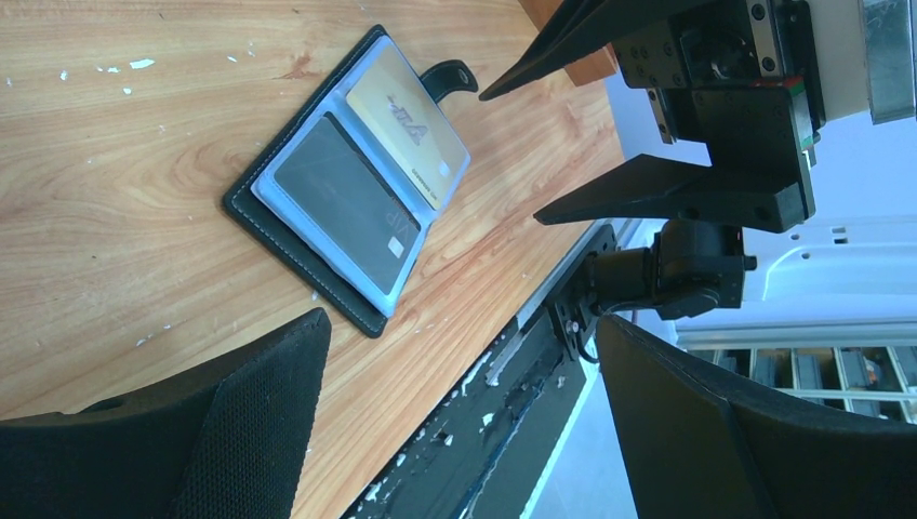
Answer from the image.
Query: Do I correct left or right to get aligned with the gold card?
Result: Left.
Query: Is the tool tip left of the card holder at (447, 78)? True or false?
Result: False.
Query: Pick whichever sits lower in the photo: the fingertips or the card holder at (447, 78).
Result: The fingertips.
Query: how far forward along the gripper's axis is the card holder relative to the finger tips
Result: 207 mm.
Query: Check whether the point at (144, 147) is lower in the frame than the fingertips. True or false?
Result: False.
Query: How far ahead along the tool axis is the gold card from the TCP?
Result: 157 mm.
